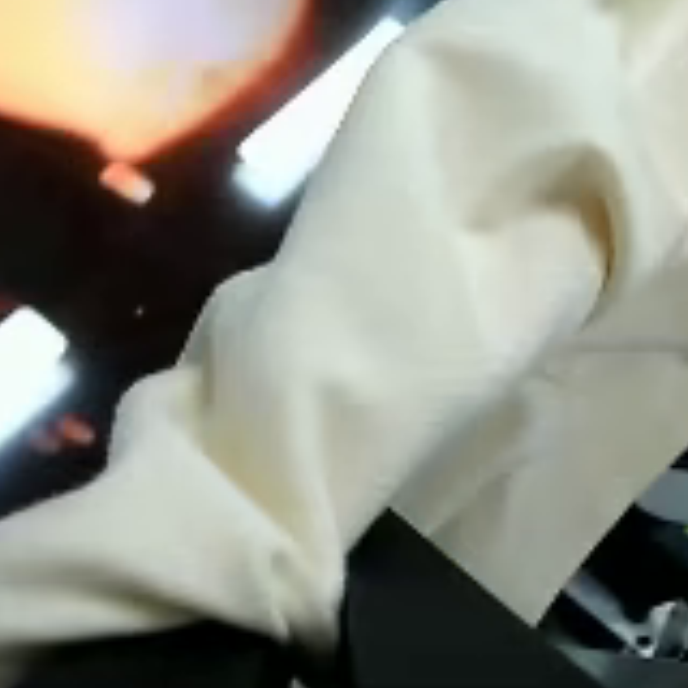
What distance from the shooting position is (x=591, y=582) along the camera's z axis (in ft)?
2.37

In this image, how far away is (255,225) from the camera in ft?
2.37

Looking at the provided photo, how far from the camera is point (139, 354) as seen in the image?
64.1 cm

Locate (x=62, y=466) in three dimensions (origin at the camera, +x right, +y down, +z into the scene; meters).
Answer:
(-0.162, 0.070, 0.587)

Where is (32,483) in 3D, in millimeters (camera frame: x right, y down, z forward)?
(-175, 79, 574)

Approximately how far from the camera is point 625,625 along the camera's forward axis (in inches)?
28.35

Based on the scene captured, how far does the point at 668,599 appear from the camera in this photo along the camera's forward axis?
732 millimetres

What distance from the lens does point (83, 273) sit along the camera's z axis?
64.7cm

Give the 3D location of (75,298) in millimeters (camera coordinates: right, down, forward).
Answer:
(-167, -28, 638)

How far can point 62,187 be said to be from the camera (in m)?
0.67

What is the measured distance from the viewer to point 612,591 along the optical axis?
0.73m

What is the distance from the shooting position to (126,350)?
25.13 inches
